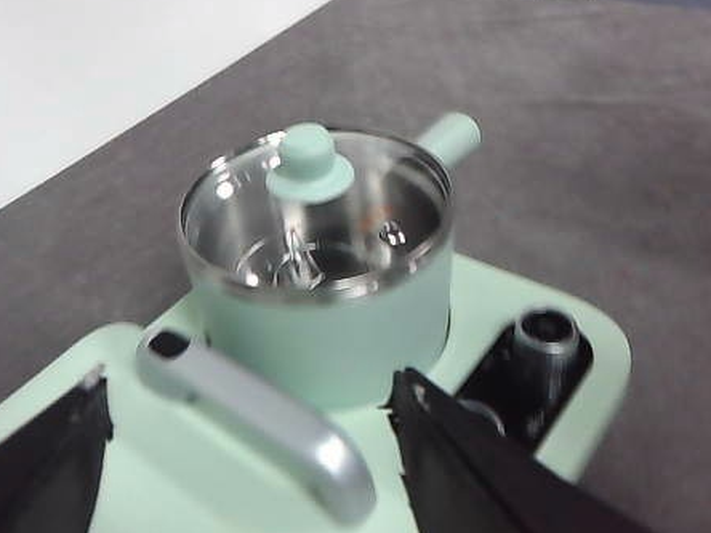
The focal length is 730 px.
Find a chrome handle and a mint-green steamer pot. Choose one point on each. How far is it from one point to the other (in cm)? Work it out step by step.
Chrome handle: at (257, 413), depth ≈ 32.9 cm
Mint-green steamer pot: at (317, 306), depth ≈ 35.6 cm
Gap across the image ≈ 5.4 cm
Depth gap = 35.6 - 32.9 = 2.7 cm
Distance = √(gap across the image² + depth gap²) = √(5.4² + 2.7²) = 6.0 cm
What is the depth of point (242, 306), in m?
0.37
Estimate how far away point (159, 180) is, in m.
0.73
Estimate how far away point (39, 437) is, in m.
0.10
